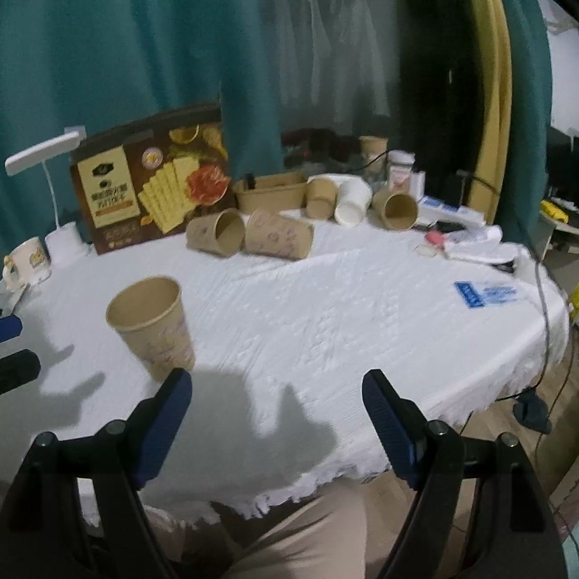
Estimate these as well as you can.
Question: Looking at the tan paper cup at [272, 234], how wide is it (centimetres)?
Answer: 5.9 centimetres.

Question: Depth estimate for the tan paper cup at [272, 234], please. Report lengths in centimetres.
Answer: 38.1 centimetres.

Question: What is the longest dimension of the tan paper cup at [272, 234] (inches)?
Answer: 3.8 inches.

